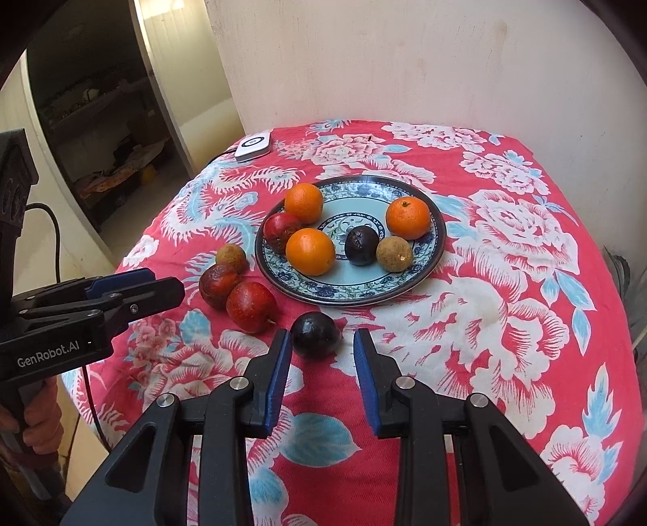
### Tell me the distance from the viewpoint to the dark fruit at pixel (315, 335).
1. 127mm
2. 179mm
1

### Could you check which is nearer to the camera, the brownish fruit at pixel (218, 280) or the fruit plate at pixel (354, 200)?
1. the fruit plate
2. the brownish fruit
2

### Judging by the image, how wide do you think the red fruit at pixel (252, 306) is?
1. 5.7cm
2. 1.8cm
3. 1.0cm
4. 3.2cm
4

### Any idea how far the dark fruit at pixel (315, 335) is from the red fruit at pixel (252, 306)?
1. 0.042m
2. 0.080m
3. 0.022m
1

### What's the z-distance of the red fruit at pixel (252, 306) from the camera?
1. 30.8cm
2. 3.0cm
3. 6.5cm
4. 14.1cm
4

